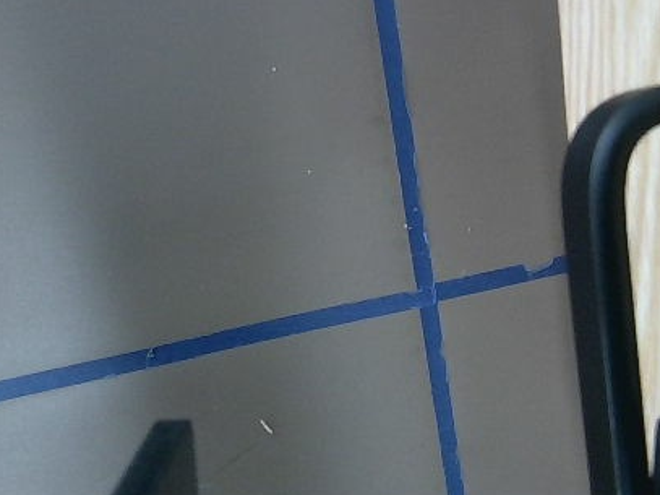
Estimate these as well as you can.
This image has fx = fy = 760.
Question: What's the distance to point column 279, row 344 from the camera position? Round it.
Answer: Around 38 centimeters.

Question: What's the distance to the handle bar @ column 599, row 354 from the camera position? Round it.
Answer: Around 14 centimeters.

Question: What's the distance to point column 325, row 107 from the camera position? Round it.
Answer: Around 36 centimeters.

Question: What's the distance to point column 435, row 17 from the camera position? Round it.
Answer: Around 36 centimeters.

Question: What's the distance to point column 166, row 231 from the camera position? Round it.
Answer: Around 36 centimeters.

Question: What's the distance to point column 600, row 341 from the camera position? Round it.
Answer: Around 14 centimeters.

